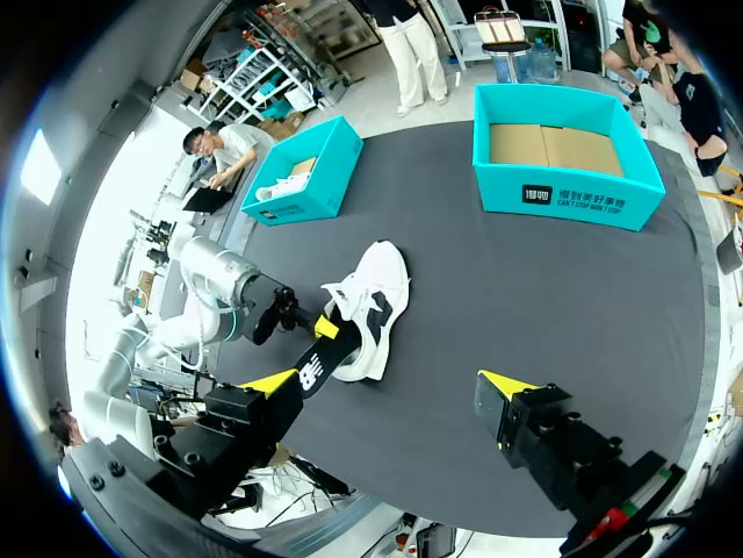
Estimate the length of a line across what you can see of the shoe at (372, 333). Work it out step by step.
True span ≈ 25.2 cm
Edges: (362, 256), (378, 379)
Span in pixels = √((378 − 362)² + (379 − 256)²) = 124 px
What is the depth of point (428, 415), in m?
0.403
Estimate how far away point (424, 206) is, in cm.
53.7
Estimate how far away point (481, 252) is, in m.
0.447
